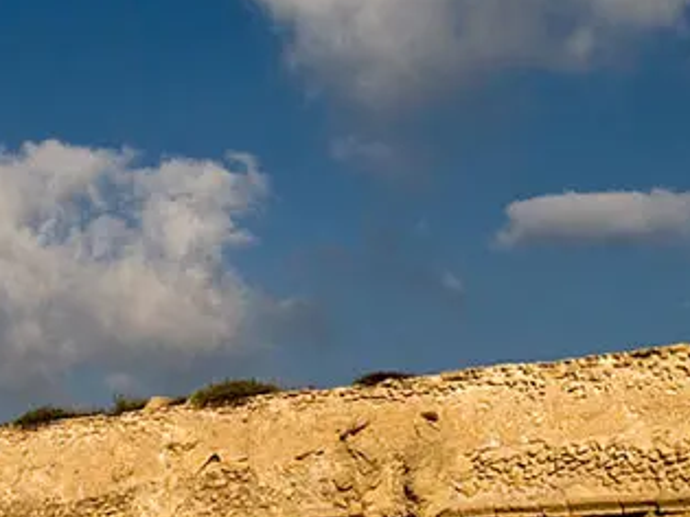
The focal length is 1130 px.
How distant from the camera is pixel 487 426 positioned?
465 inches

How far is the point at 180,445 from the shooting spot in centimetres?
1334

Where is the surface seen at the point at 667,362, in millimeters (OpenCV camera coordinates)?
(3000, 998, 11151)

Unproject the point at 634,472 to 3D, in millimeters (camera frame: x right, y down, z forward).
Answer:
(2622, 1971, 10742)

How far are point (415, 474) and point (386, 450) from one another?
49cm

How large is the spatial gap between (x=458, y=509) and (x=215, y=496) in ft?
9.63

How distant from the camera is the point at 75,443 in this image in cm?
1410

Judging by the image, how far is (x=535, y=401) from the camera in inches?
460

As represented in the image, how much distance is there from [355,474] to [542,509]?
2.07 meters

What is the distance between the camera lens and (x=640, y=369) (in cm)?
1125

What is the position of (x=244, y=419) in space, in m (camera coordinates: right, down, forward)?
(-1.18, 1.89, 13.16)

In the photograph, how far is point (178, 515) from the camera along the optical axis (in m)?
12.9

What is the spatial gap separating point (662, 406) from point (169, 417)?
18.8ft

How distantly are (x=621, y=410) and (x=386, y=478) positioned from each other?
2.44 metres

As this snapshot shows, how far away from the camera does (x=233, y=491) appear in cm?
1270

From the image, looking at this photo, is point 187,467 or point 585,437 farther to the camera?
point 187,467

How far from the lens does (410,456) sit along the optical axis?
11946mm

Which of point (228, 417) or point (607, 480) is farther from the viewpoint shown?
point (228, 417)

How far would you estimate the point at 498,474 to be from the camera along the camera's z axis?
1143cm

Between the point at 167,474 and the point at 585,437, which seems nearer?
the point at 585,437

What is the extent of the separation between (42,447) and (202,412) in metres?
2.46
